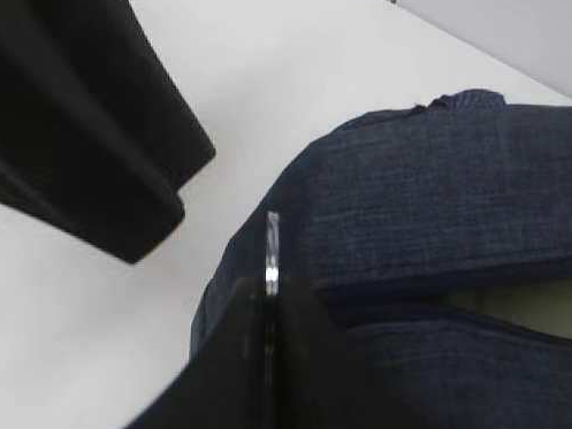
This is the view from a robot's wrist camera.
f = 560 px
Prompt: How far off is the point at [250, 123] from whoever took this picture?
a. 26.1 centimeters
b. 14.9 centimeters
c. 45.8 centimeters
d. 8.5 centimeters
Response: c

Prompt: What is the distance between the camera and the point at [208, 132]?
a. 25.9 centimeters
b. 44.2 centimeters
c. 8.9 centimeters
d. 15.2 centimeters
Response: b

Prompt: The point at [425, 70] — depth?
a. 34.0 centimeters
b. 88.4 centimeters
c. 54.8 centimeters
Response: c

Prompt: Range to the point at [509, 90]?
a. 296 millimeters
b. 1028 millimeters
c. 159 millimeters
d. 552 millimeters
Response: d

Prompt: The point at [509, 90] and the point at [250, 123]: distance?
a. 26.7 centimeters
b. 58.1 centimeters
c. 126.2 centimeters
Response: a

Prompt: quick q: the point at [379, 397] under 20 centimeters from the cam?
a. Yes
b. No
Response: a

